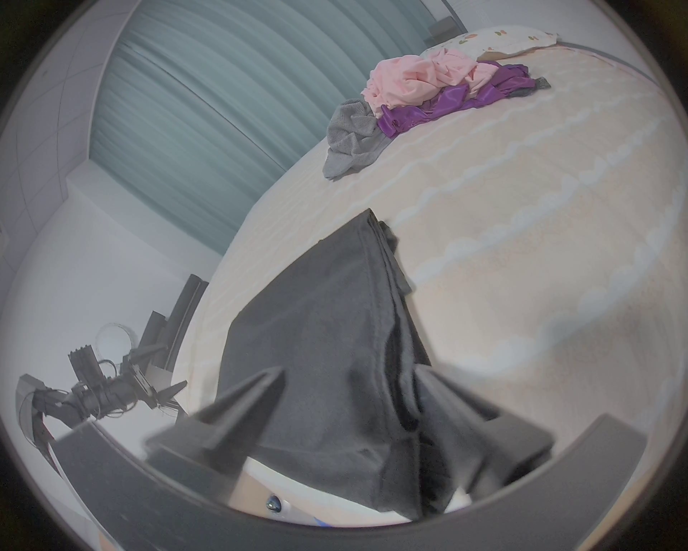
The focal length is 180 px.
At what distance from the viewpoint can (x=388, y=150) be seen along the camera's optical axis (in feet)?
0.945

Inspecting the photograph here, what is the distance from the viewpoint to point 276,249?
1.266 feet

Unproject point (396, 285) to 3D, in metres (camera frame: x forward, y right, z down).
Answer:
(0.133, 0.039, 0.007)

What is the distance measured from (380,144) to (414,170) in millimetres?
158

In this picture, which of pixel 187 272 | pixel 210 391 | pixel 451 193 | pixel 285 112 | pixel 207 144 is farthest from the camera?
pixel 187 272

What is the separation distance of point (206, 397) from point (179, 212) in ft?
8.267

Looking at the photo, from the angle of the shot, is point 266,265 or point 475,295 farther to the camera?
point 266,265

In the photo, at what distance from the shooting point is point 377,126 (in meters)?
0.301

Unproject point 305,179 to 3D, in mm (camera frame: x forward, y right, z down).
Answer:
(594, -133, -336)

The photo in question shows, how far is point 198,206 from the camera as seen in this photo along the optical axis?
1717 mm

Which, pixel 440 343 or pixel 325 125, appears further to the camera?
pixel 325 125

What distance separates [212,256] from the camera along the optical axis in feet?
7.409

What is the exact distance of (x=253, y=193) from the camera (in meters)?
1.654

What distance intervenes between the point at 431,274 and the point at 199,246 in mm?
2886

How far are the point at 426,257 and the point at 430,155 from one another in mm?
162

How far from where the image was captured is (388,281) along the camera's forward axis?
0.442ft

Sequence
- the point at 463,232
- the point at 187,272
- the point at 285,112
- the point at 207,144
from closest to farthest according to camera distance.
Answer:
1. the point at 463,232
2. the point at 285,112
3. the point at 207,144
4. the point at 187,272

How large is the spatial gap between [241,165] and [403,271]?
74.48 inches

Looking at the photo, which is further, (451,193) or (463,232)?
(451,193)

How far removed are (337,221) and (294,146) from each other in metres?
1.499

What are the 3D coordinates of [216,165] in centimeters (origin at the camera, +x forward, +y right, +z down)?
(138.0, -120.4, -104.5)

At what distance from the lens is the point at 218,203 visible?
1.716m

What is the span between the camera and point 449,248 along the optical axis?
129 mm
